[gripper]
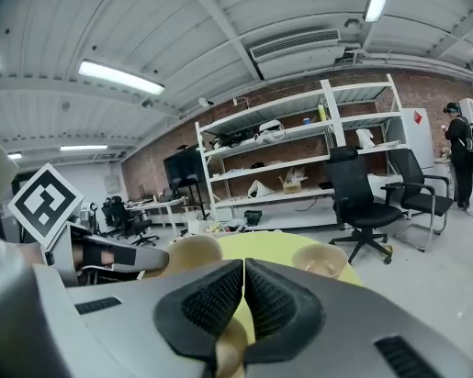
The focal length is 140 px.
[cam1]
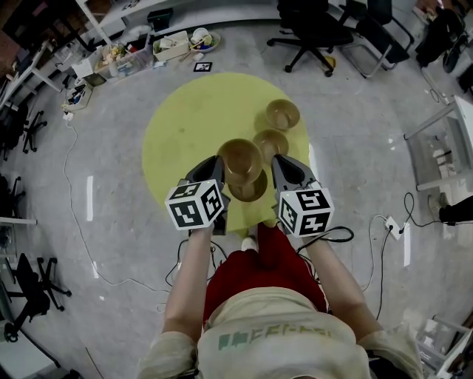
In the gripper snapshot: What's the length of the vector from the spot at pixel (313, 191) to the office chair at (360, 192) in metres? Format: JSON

{"estimate_m": 0.60}

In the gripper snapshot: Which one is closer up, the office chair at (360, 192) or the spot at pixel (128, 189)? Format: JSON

{"estimate": "office chair at (360, 192)"}

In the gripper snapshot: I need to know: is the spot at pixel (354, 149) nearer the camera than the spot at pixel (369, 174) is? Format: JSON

{"estimate": true}

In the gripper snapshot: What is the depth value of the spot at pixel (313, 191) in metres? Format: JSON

{"estimate_m": 1.72}

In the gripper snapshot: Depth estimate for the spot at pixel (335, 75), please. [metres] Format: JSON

{"estimate_m": 1.79}

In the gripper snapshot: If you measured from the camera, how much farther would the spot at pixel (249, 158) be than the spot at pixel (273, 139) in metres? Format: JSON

{"estimate_m": 0.92}

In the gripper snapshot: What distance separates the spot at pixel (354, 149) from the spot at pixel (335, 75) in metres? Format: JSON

{"estimate_m": 1.74}

